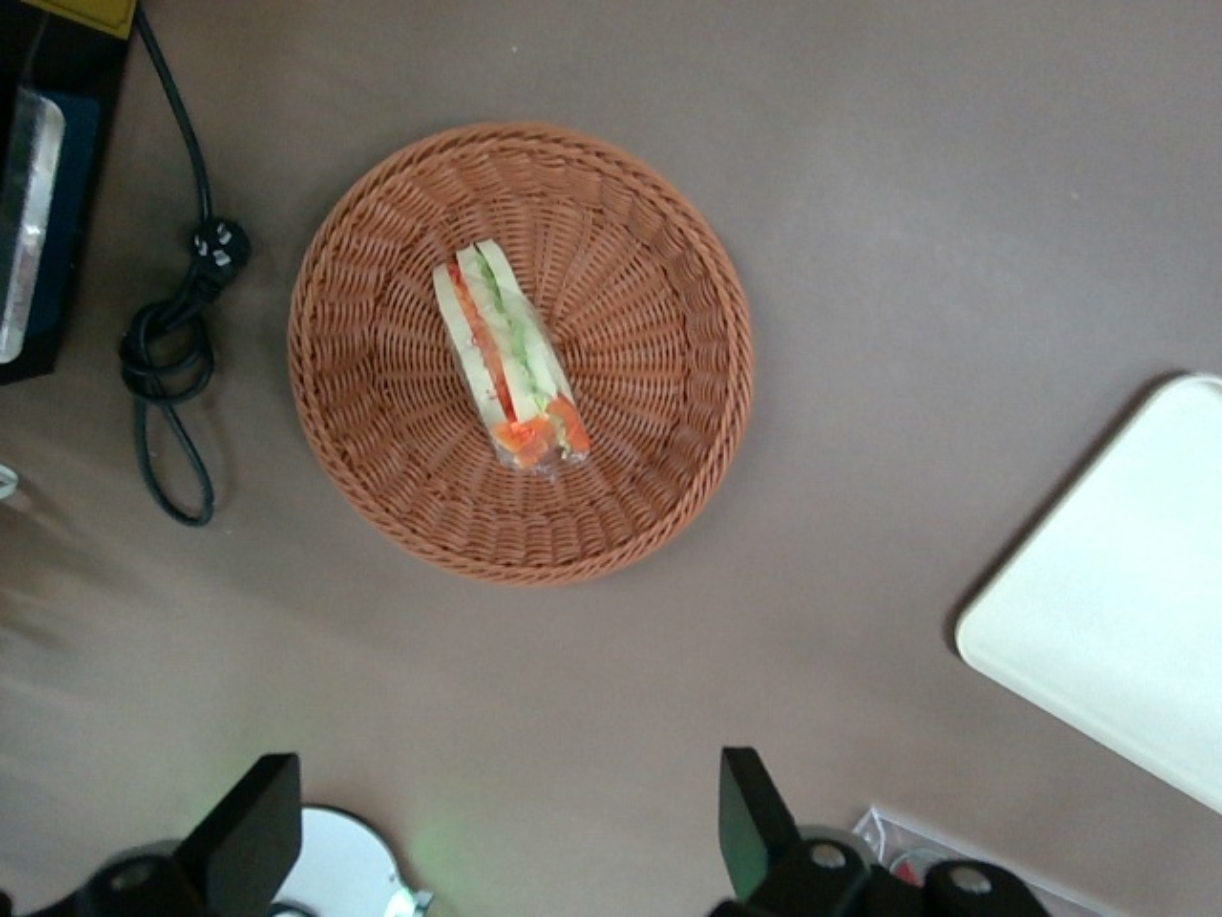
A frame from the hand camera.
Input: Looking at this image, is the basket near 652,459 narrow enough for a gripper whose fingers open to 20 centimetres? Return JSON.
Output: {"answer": false}
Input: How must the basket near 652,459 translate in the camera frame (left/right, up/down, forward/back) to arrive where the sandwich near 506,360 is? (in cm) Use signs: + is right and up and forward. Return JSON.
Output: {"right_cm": -8.6, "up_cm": 5.4, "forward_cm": -11.1}
